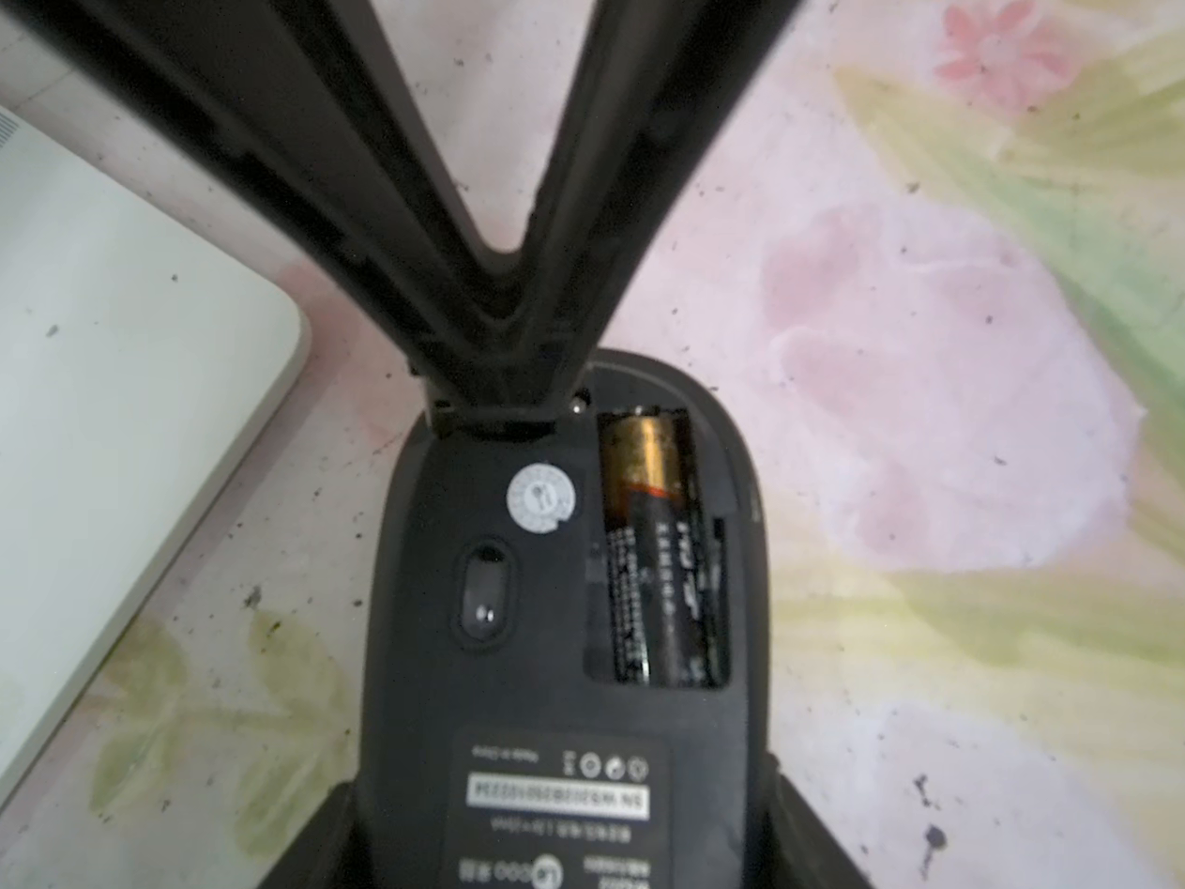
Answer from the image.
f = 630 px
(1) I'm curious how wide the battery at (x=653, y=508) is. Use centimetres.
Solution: 1.3 centimetres
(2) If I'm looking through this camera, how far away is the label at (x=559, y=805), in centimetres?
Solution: 7.9 centimetres
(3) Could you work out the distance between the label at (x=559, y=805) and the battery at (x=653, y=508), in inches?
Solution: 1.6 inches
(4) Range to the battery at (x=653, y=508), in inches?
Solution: 3.7 inches
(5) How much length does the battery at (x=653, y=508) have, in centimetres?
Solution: 3.9 centimetres
